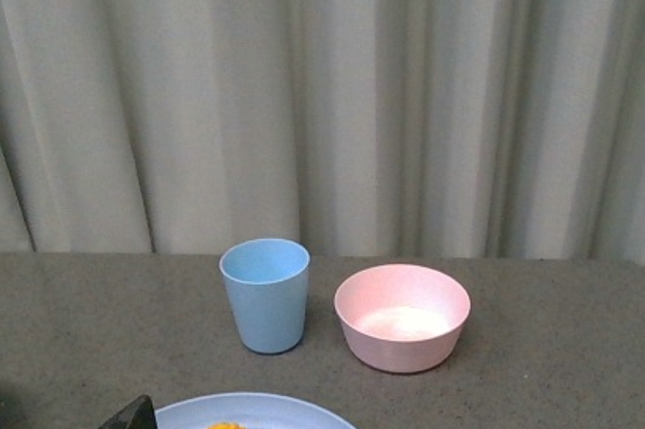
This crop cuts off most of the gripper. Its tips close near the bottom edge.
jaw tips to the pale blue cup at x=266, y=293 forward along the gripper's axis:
36.4 centimeters
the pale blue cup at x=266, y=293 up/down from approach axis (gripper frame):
down by 20.5 centimeters
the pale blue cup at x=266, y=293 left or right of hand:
left
